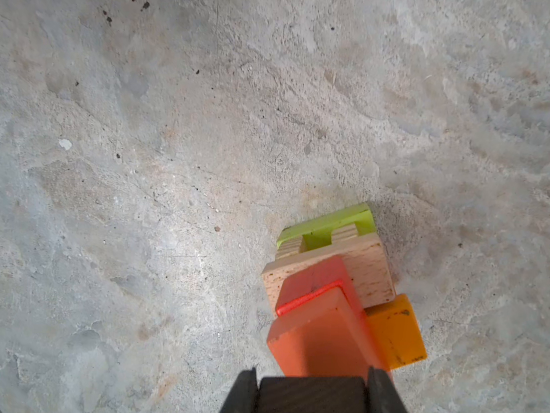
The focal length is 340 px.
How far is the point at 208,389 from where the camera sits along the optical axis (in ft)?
0.870

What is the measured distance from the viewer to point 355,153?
21.9 cm

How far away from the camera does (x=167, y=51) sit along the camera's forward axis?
22.9 cm

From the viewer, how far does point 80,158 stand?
0.251m

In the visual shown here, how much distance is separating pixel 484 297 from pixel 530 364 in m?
0.058

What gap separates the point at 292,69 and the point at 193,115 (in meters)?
0.072

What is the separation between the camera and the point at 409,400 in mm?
241

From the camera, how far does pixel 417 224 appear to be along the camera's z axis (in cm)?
21.9

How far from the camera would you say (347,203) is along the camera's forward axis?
22.5cm

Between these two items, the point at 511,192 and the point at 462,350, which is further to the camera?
the point at 462,350

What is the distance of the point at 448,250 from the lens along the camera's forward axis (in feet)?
0.717

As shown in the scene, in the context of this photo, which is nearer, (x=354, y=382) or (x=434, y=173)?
(x=354, y=382)

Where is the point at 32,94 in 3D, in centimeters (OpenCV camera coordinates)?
(-16.2, -7.2, 24.9)

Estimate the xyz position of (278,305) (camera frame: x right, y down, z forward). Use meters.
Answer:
(0.003, 0.037, 0.135)

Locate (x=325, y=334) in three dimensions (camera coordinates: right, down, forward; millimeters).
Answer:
(18, 41, 114)

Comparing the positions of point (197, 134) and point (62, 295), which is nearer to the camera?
point (197, 134)

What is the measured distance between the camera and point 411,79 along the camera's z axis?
8.08 inches

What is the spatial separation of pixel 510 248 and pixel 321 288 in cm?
16.4

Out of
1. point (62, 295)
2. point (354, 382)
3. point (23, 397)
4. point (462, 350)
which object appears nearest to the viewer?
point (354, 382)

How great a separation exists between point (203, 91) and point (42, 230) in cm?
15.1

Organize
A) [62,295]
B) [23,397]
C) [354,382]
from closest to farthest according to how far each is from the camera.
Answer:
[354,382]
[62,295]
[23,397]

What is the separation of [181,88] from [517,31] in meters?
0.217

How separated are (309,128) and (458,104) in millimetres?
97
